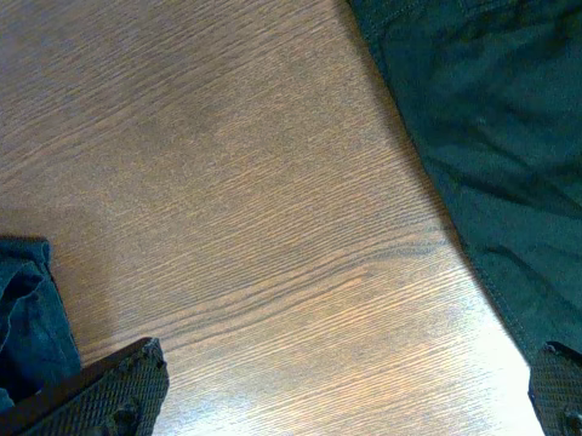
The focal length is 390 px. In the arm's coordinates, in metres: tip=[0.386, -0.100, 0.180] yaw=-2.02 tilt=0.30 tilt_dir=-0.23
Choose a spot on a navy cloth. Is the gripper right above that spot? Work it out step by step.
Navy cloth: at (21, 356)
Going straight down, the gripper lands at: (366, 228)
Error right in the image ≈ -0.281 m
Error up in the image ≈ -0.113 m
Image right, in the arm's axes = (cos(yaw), sin(yaw)) = (cos(-2.02), sin(-2.02)) = (-0.434, -0.901)
Image up, in the arm's axes = (-sin(yaw), cos(yaw)) = (0.901, -0.434)
Move = error right × image right + error up × image up = -0.281 × (-0.434, -0.901) + (-0.113) × (0.901, -0.434) = (0.020, 0.302) m
Goal = tip + move = (0.386, -0.100) + (0.020, 0.302) = (0.406, 0.202) m
Length of the move = √(0.020² + 0.302²) = 0.303 m
Lined up (within 0.02 m)? 0.303 ≥ 0.02, so no
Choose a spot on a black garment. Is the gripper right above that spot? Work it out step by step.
Black garment: at (568, 96)
Going straight down, the gripper lands at: (366, 228)
Error right in the image ≈ 0.124 m
Error up in the image ≈ 0.090 m
Image right, in the arm's axes = (cos(yaw), sin(yaw)) = (cos(-2.02), sin(-2.02)) = (-0.434, -0.901)
Image up, in the arm's axes = (-sin(yaw), cos(yaw)) = (0.901, -0.434)
Move = error right × image right + error up × image up = 0.124 × (-0.434, -0.901) + 0.090 × (0.901, -0.434) = (0.027, -0.151) m
Goal = tip + move = (0.386, -0.100) + (0.027, -0.151) = (0.413, -0.251) m
Length of the move = √(0.027² + (-0.151)²) = 0.153 m
Lined up (within 0.02 m)? 0.153 ≥ 0.02, so no
